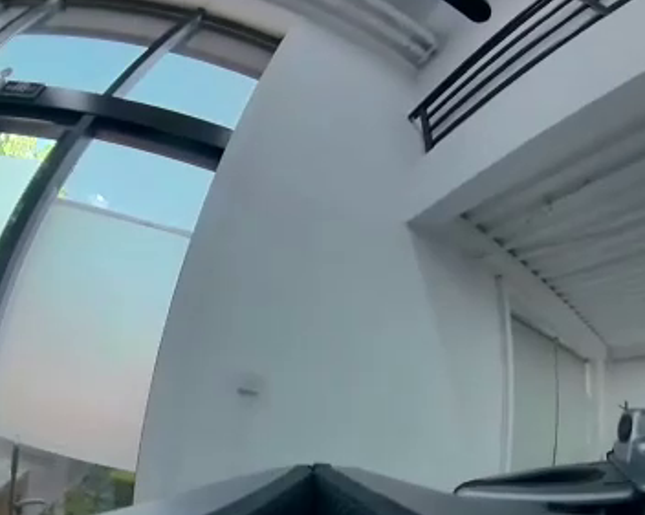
the point at (105, 164) distance from lens: 1.40 metres.
the point at (160, 180) distance from lens: 1.52 metres.
the point at (211, 242) distance from lens: 1.14 metres.
the point at (242, 273) distance from lens: 1.15 metres.
the point at (510, 339) distance from lens: 1.96 metres.
the point at (140, 132) distance from lens: 1.53 metres.
the point at (508, 354) depth estimate: 1.89 metres.
